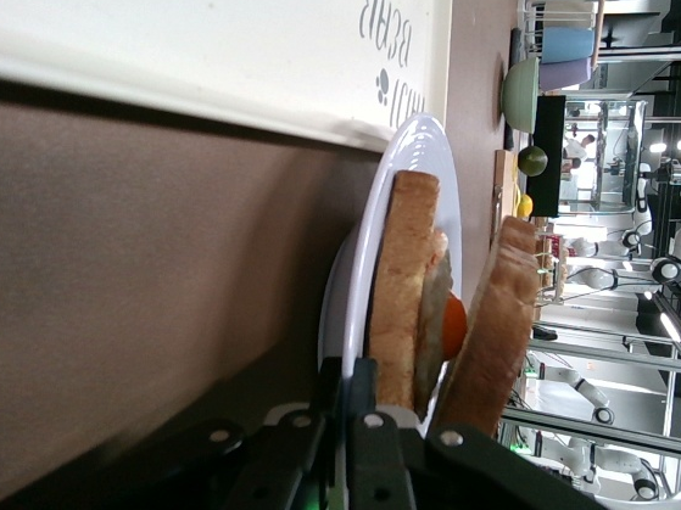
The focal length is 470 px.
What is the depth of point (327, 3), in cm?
19.0
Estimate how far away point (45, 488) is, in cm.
9.4
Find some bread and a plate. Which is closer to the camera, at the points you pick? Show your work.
Bread: at (486, 369), depth ~ 17.1 cm
Plate: at (418, 147), depth ~ 22.1 cm
Depths: 17.1 < 22.1
Closer: bread
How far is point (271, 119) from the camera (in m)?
0.158
